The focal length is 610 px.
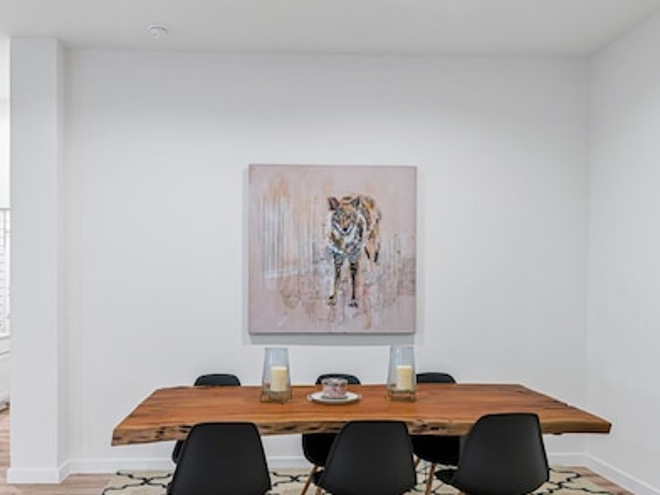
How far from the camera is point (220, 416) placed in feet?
8.39

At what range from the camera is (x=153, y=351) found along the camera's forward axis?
162 inches

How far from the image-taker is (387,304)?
13.9 ft

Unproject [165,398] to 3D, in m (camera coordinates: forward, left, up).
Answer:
(3.00, 0.83, -0.76)

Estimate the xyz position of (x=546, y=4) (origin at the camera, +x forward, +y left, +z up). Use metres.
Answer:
(3.67, -1.23, 1.38)

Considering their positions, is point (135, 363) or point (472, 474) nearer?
point (472, 474)

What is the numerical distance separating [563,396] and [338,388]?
7.19 feet

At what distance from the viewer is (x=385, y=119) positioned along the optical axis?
439 cm

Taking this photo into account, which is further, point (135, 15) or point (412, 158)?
point (412, 158)

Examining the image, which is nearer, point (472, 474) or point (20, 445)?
point (472, 474)

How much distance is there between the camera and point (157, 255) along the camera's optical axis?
417cm

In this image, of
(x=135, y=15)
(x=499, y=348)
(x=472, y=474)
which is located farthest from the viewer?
(x=499, y=348)

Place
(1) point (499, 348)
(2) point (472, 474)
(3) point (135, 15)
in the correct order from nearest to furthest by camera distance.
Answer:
1. (2) point (472, 474)
2. (3) point (135, 15)
3. (1) point (499, 348)

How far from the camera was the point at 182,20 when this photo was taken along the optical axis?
3779 millimetres

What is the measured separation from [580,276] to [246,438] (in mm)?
3061

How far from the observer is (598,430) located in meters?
2.60

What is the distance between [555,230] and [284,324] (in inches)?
80.1

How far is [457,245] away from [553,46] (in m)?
1.47

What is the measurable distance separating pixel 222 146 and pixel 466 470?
9.01 feet

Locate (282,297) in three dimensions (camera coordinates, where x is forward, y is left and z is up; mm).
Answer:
(4185, 328, -351)

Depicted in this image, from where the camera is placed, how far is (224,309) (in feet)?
13.8

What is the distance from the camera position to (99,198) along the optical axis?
4156 mm

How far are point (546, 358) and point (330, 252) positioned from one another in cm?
173
